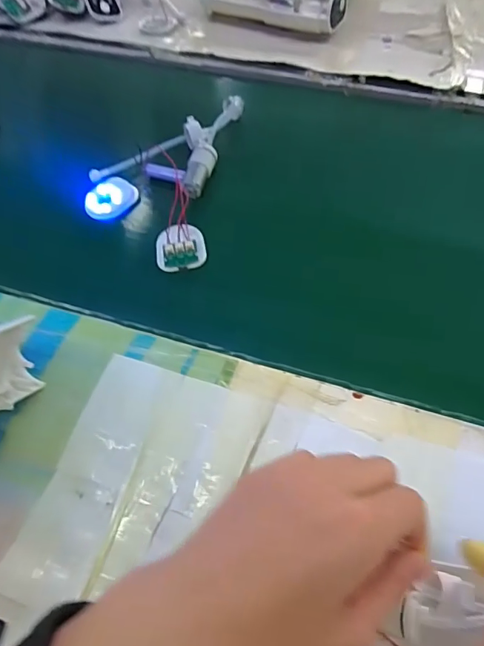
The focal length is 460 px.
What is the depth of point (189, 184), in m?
0.499
